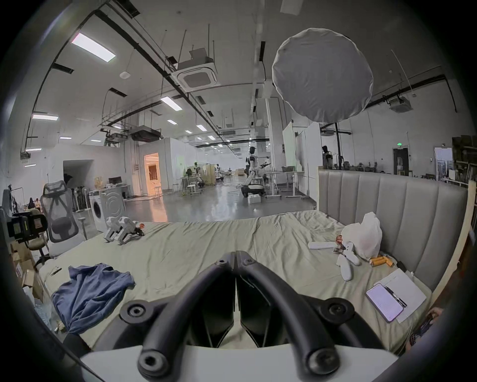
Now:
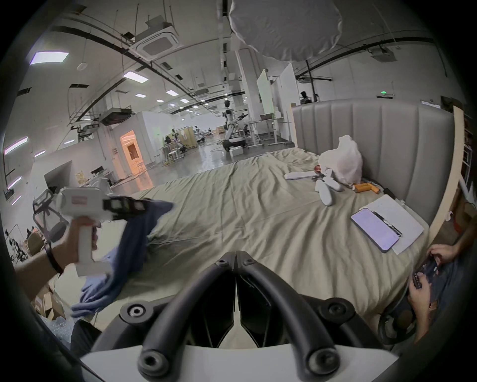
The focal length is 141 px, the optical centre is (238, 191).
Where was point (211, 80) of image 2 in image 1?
[239, 122]
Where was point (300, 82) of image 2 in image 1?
[322, 136]
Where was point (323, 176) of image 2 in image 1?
[344, 249]
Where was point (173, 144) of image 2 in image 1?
[193, 177]
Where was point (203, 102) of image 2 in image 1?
[228, 142]
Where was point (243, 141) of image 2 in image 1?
[262, 190]
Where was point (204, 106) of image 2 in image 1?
[228, 146]
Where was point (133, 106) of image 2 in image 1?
[163, 130]
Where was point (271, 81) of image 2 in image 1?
[296, 134]
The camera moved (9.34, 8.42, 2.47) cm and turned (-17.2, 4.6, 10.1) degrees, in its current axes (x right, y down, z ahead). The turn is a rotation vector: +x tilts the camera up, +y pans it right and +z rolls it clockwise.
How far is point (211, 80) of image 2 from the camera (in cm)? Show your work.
Match in image 1: (239, 122)
Lens distortion: too large to triangulate
Estimated depth ≈ 613.0 cm
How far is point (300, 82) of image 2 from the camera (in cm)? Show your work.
Match in image 1: (322, 136)
Lens distortion: too large to triangulate
Estimated depth ≈ 619.7 cm
